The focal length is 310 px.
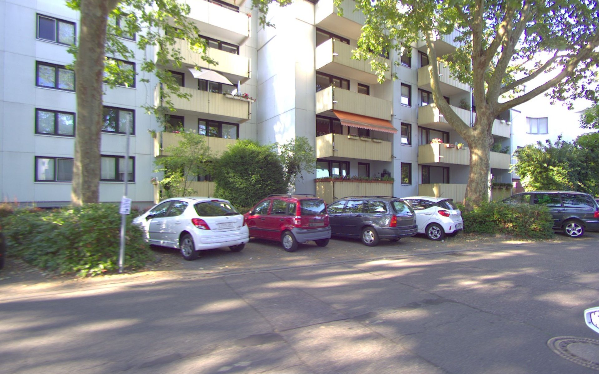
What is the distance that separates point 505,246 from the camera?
904 cm

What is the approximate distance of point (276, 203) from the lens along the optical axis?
9.43m

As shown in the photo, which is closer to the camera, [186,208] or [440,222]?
[186,208]

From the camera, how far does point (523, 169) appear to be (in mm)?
22447

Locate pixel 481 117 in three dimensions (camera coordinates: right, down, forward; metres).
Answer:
(7.47, -2.86, 12.76)

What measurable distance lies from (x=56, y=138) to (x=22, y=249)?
15315 mm

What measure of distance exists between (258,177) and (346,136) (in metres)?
7.26

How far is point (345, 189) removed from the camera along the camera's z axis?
19.0m

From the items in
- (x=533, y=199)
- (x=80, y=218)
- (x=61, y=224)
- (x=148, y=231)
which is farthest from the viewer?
(x=533, y=199)

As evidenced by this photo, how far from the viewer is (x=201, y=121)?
21021 mm

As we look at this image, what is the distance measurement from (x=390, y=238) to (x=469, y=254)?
2.77 m

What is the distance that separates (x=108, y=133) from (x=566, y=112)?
124 feet

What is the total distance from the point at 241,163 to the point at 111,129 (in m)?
9.42

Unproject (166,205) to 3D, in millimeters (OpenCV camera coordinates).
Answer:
(-3528, 405, 7997)

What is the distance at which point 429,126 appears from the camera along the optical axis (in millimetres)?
24195

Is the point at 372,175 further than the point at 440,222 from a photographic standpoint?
Yes

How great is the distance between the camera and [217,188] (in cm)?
1419

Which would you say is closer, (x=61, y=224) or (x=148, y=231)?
(x=61, y=224)

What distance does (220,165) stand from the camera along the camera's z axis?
14.4 meters

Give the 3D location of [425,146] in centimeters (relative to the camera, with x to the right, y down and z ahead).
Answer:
(891, -298, 2213)

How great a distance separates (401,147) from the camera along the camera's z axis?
2201 centimetres

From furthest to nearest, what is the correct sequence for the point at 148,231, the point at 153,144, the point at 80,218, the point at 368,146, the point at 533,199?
the point at 368,146, the point at 153,144, the point at 533,199, the point at 148,231, the point at 80,218

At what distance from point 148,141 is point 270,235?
45.0 feet
